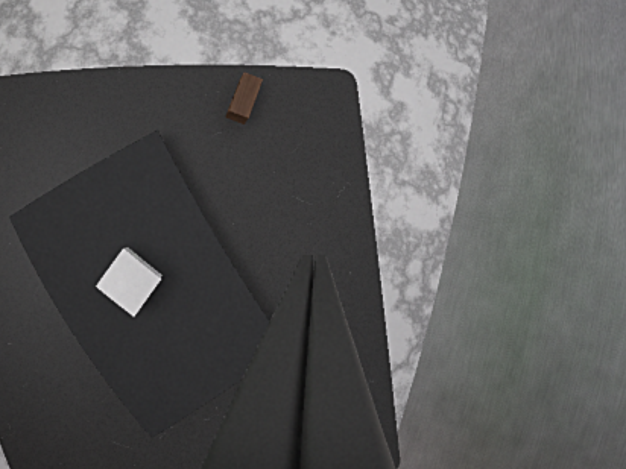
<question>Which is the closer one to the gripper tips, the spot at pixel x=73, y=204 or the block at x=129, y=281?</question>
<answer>the block at x=129, y=281</answer>
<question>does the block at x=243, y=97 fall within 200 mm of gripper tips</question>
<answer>nope</answer>
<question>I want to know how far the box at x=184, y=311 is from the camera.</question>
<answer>322 mm</answer>
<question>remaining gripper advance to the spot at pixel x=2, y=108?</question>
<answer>194 mm</answer>
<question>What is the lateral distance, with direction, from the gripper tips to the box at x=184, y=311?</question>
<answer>133 mm left</answer>
